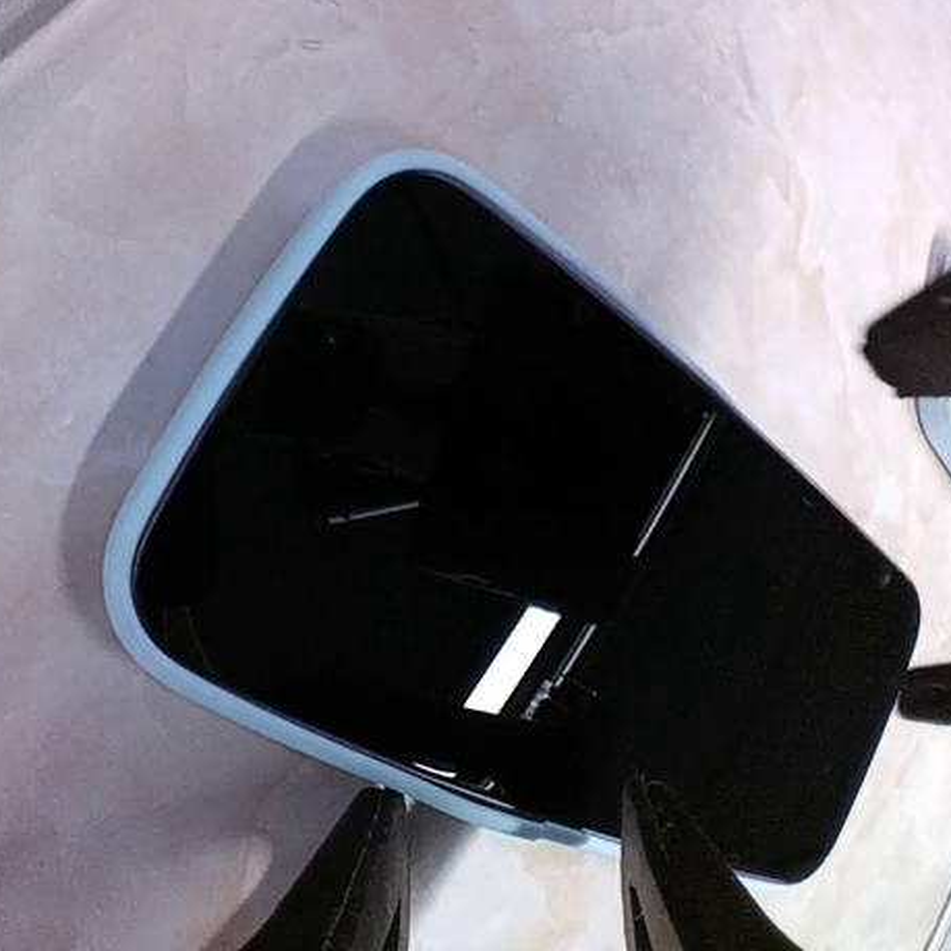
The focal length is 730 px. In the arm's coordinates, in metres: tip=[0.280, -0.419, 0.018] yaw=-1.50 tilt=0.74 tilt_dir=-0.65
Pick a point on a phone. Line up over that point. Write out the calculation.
Phone: at (448, 535)
Where the gripper would land: (511, 816)
Error right in the picture: about -0.009 m
Error up in the picture: about 0.041 m
Picture right, in the arm's axes = (cos(yaw), sin(yaw)) = (cos(-1.50), sin(-1.50)) = (0.071, -0.997)
Picture up, in the arm's axes = (-sin(yaw), cos(yaw)) = (0.997, 0.071)
Move = error right * picture right + error up * picture up = -0.009 * (0.071, -0.997) + 0.041 * (0.997, 0.071) = (0.040, 0.012) m
Goal = tip + move = (0.280, -0.419) + (0.040, 0.012) = (0.320, -0.407) m
Distance to move = sqrt(0.040^2 + 0.012^2) = 0.042 m
Lined up before the move (within 0.02 m)? 0.042 >= 0.02, so no
